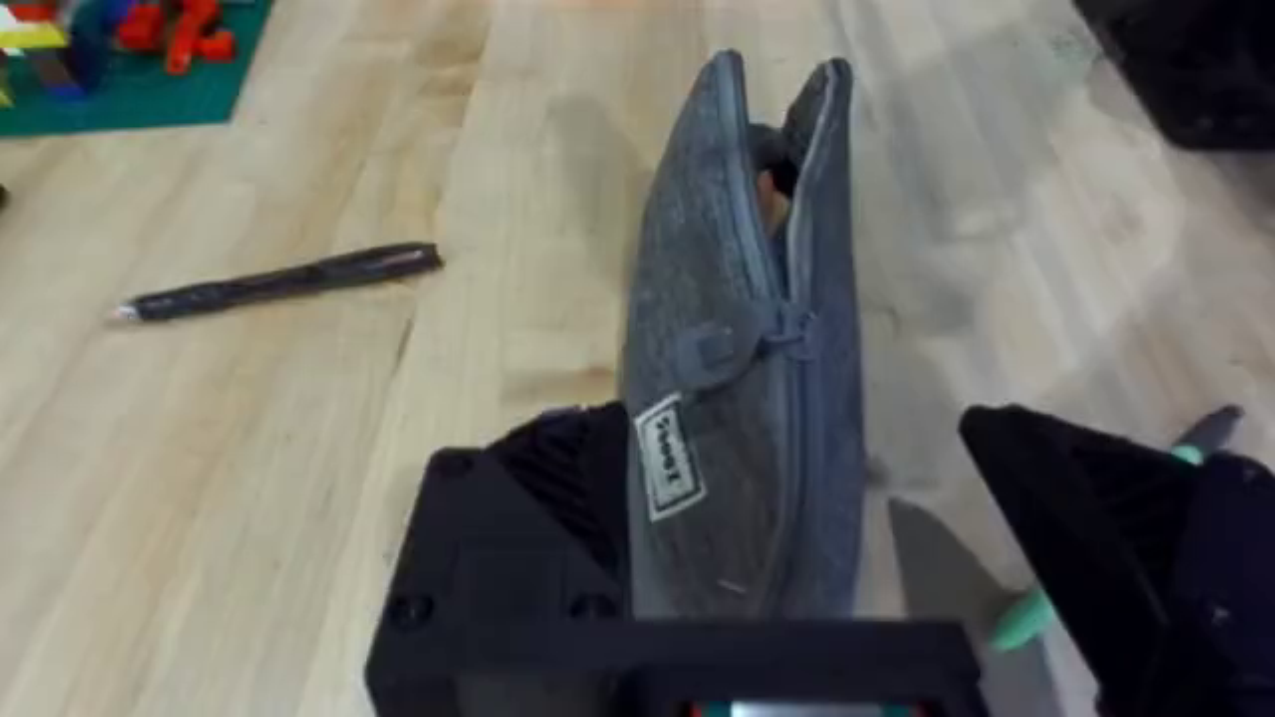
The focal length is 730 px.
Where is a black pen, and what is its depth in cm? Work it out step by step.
Position in the image: (281, 283)
Endpoints: (117, 311), (437, 254)
Size in pixels = √((437 - 117)² + (311 - 254)²) = 325 px
Real size ≈ 13.5 cm
Depth = focal length × real size / size in pixels = 730 × 13.5 / 325 = 30.3 cm
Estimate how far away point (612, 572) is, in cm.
11.6
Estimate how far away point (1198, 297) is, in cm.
32.3
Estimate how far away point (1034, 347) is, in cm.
30.6
